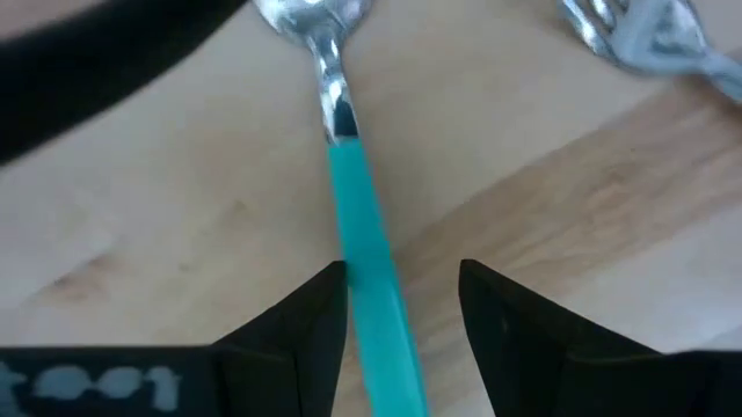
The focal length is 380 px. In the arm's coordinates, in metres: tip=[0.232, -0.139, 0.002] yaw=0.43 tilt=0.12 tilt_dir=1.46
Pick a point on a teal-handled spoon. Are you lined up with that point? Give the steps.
Teal-handled spoon: pixel (362, 232)
Spot straight below the gripper: (400, 255)
Error right in the image ≈ -0.013 m
Error up in the image ≈ 0.012 m
Image right, in the arm's axes = (cos(yaw), sin(yaw)) = (cos(0.43), sin(0.43)) = (0.909, 0.417)
Image up, in the arm's axes = (-sin(yaw), cos(yaw)) = (-0.417, 0.909)
Move = error right × image right + error up × image up = -0.013 × (0.909, 0.417) + 0.012 × (-0.417, 0.909) = (-0.017, 0.005) m
Target = tip + move = (0.232, -0.139) + (-0.017, 0.005) = (0.215, -0.134) m
Length of the move = √((-0.017)² + 0.005²) = 0.018 m
Lined up (within 0.02 m)? 0.018 < 0.02, so yes
